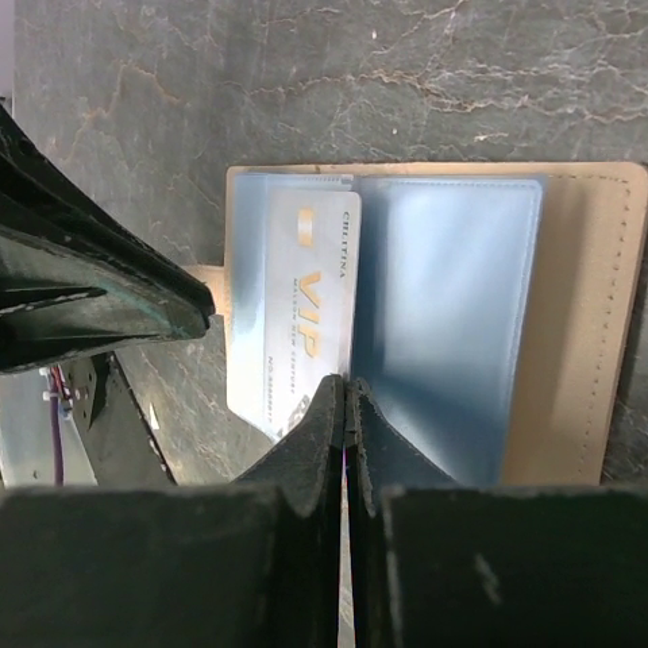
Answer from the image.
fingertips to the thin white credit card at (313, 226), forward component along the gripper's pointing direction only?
4.2 cm

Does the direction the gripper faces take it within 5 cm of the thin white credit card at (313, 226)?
yes

